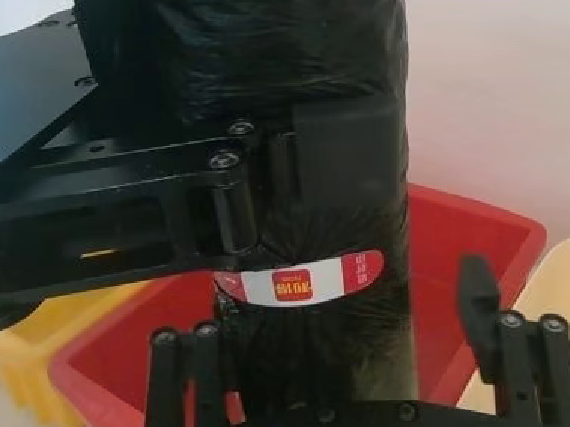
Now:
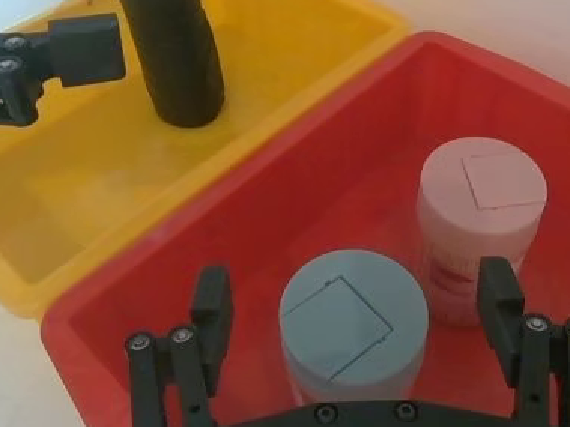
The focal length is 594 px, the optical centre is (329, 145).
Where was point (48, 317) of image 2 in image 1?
[52, 362]
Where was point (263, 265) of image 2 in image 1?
hidden
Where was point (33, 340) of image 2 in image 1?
[25, 424]
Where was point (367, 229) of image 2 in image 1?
hidden
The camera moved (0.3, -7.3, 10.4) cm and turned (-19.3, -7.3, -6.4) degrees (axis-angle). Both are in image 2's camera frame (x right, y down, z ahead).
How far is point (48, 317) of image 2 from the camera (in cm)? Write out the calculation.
Same point in image 1: (52, 362)
Lens distortion: small
Without the rotation = (52, 362) rotated by (19.3, 7.3, 6.4) degrees = (142, 124)
Disparity in y = 124 − 317 = -193 px
Pixels from centre = 124 − 145 = -21 px
Depth = (focal length × move down − pixels from centre × move ahead) / disparity = (594 × (-7.3) − (-21) × 10.4) / (-193) = (-4336.2 − (-218.4)) / (-193) = -4117.8 / (-193) = 21.3 cm
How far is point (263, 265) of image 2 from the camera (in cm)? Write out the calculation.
Same point in image 1: hidden, so can't triangulate
Depth by eye ≈ 30.1 cm
